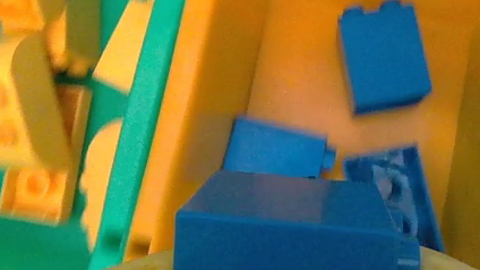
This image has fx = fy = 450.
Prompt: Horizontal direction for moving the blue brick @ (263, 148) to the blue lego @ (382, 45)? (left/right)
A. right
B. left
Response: A

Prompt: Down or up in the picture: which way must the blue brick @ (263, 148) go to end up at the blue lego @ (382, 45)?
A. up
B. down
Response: A

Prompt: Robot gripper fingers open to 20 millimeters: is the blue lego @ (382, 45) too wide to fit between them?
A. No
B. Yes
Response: B

